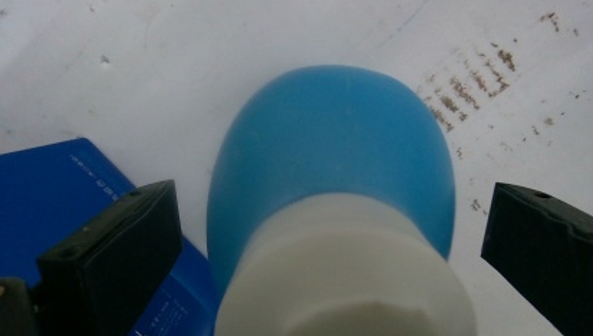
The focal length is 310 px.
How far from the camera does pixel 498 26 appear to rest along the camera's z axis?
0.199 meters

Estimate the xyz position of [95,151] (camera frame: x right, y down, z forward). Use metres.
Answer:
(-0.143, -0.012, 0.222)

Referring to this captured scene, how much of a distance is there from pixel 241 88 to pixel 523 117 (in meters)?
0.196

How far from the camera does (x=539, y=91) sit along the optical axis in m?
0.209

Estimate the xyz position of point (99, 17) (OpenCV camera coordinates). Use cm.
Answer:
(-12.9, -9.9, 20.4)

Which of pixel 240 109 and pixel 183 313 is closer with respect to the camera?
pixel 183 313

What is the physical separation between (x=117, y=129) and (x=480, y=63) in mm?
256

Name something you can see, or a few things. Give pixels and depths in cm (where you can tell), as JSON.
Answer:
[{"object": "box", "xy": [59, 190], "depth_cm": 17.7}, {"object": "bottle", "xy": [332, 161]}]

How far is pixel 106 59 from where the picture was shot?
0.211m

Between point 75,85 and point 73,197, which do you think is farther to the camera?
point 75,85

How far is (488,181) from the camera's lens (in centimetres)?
22.7

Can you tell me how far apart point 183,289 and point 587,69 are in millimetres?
305

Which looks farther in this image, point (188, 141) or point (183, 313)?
point (188, 141)

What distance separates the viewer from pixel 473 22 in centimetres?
19.9

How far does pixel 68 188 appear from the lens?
0.599ft

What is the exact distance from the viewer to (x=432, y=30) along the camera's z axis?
0.201 metres

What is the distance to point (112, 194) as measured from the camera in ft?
0.683

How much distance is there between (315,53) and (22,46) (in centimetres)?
19.7
